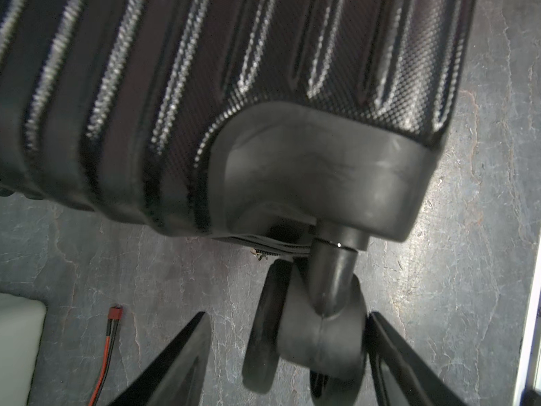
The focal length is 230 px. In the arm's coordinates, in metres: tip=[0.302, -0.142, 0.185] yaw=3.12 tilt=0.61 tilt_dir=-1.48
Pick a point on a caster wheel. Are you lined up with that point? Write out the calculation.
Caster wheel: pixel (321, 337)
Where the gripper would land if lowered straight down: (285, 326)
Offset right in the image ~ 0.013 m
Offset up in the image ~ 0.004 m
Image right, in the arm's axes = (cos(yaw), sin(yaw)) = (cos(3.12), sin(3.12)) = (-1.000, 0.022)
Image up, in the arm's axes = (-sin(yaw), cos(yaw)) = (-0.022, -1.000)
Move = offset right * image right + offset up * image up = 0.013 * (-1.000, 0.022) + 0.004 * (-0.022, -1.000) = (-0.013, -0.004) m
Goal = tip + move = (0.302, -0.142) + (-0.013, -0.004) = (0.289, -0.146) m
Length of the move = sqrt((-0.013)**2 + (-0.004)**2) = 0.014 m
Lined up (within 0.02 m)? 0.014 < 0.02, so yes
